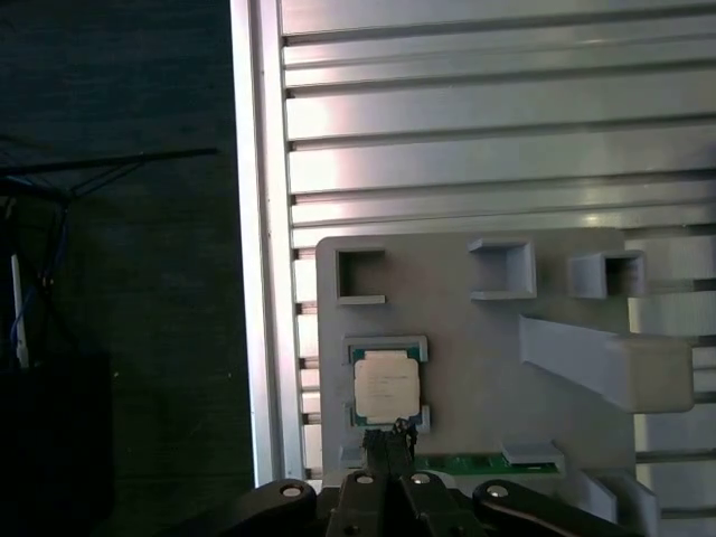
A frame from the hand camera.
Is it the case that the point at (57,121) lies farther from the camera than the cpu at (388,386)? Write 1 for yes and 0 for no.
1
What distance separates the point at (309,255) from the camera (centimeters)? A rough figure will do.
33 cm
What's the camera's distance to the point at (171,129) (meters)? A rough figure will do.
1.20 m
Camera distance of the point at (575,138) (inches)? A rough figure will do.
13 in
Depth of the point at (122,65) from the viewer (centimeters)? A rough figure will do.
122 cm
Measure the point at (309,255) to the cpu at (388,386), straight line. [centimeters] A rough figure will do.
11 cm
